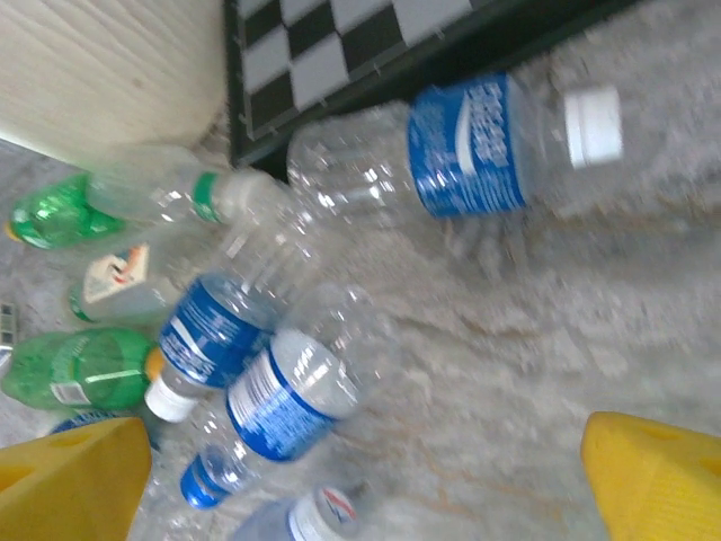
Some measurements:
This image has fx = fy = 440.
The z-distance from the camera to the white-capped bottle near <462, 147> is 192 mm.
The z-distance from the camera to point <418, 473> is 223 mm.
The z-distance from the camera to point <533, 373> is 209 mm.
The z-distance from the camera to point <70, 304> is 352 mm.
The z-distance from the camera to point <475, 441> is 214 mm.
